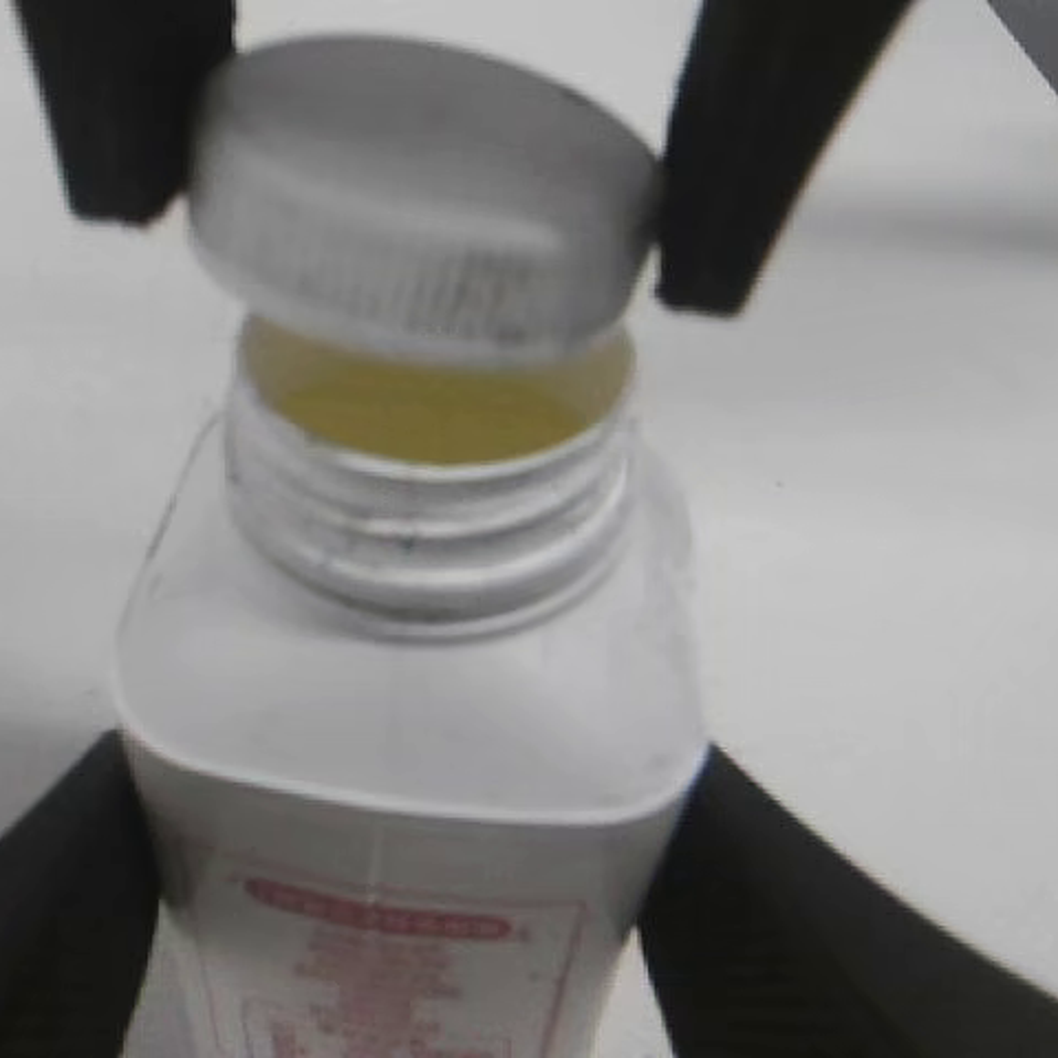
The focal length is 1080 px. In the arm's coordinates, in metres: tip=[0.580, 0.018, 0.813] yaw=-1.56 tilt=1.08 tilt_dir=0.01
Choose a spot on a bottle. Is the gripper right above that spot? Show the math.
Bottle: at (419, 730)
Where the gripper would land: (399, 812)
Error right in the image ≈ 0.001 m
Error up in the image ≈ -0.005 m (measured parallel to the ground, though from here the point appears above the landing spot)
Image right, in the arm's axes = (cos(yaw), sin(yaw)) = (cos(-1.56), sin(-1.56)) = (0.011, -1.000)
Image up, in the arm's axes = (-sin(yaw), cos(yaw)) = (1.000, 0.011)
Move = error right × image right + error up × image up = 0.001 × (0.011, -1.000) + (-0.005) × (1.000, 0.011) = (-0.005, -0.001) m
Goal = tip + move = (0.580, 0.018) + (-0.005, -0.001) = (0.575, 0.017) m
Distance to move = √((-0.005)² + (-0.001)²) = 0.005 m
Lined up (within 0.02 m)? 0.005 < 0.02, so yes
